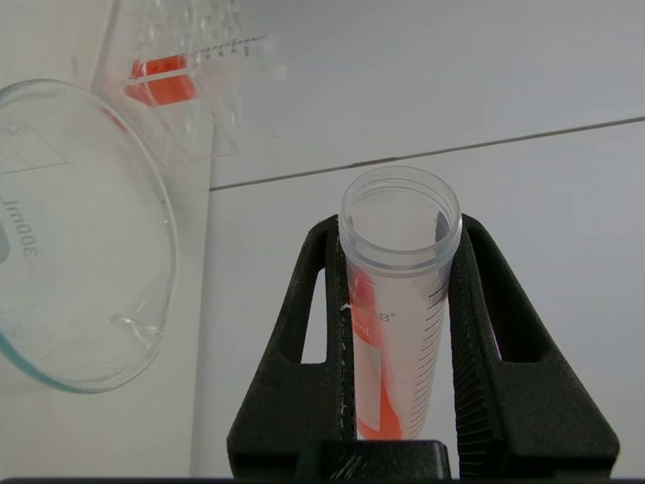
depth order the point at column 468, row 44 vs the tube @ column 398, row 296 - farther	The point at column 468, row 44.
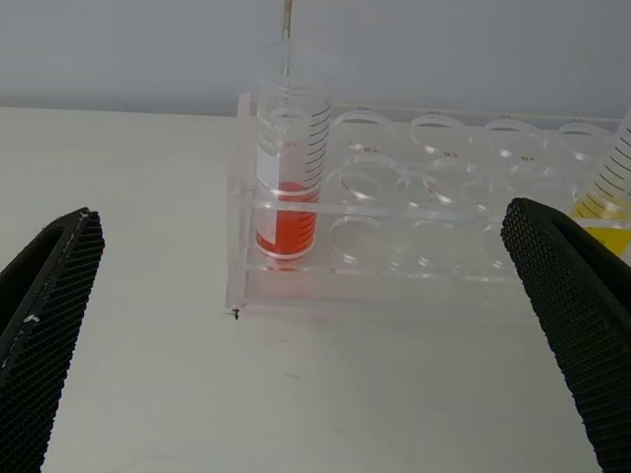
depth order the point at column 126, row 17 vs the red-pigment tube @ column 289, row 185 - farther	The point at column 126, row 17.
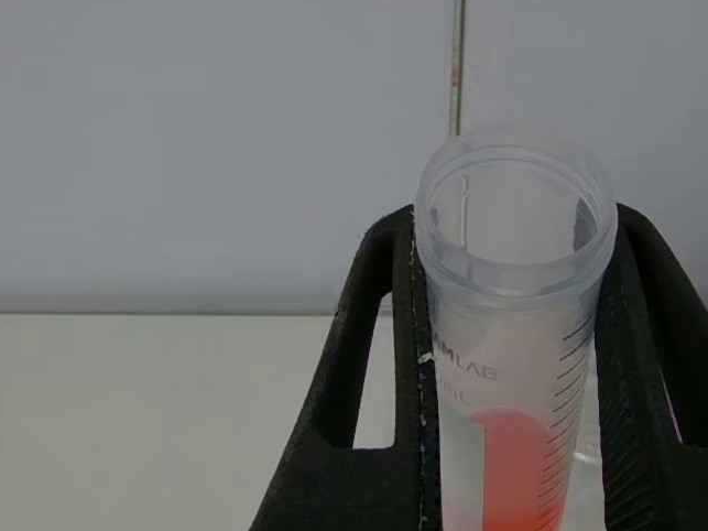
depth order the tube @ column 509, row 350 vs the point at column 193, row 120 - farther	The point at column 193, row 120.
